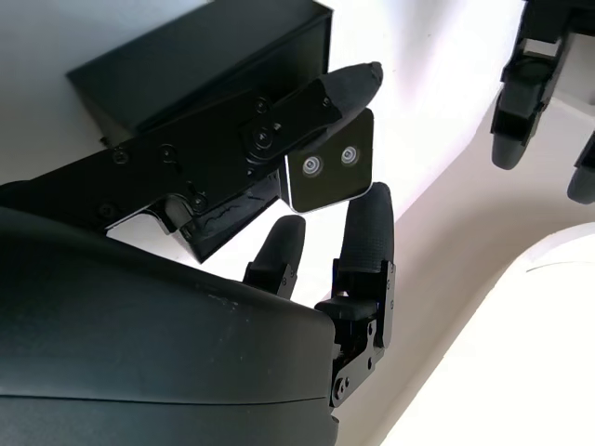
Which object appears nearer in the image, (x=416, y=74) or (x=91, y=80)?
(x=91, y=80)

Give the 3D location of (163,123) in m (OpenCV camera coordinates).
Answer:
(-0.040, -0.028, 0.102)

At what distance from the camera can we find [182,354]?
2.44 inches

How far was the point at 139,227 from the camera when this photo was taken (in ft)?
0.575

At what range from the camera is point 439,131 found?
556 millimetres

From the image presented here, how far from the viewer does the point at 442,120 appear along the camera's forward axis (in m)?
0.533

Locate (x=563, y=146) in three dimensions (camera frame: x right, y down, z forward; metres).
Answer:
(0.748, -0.224, 1.048)

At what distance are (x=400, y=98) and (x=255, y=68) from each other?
10.13 inches

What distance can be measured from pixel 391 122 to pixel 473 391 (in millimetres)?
633

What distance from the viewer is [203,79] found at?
10.8 centimetres

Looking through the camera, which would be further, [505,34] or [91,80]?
[505,34]

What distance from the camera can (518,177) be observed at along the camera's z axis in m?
1.030

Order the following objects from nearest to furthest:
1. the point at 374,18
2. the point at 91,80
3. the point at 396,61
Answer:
1. the point at 91,80
2. the point at 374,18
3. the point at 396,61

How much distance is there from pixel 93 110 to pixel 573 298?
101.0 centimetres

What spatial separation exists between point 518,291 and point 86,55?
0.931 meters

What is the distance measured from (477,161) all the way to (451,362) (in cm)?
59.4

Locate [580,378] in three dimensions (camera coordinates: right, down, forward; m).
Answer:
(0.569, 0.321, 0.749)

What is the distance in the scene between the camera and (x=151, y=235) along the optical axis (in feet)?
0.613

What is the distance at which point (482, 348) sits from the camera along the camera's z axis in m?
0.777

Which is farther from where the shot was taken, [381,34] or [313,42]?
[381,34]

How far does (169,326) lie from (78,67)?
0.311 feet

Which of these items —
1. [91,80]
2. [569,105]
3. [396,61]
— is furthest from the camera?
[569,105]

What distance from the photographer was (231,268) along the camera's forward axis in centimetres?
28.6
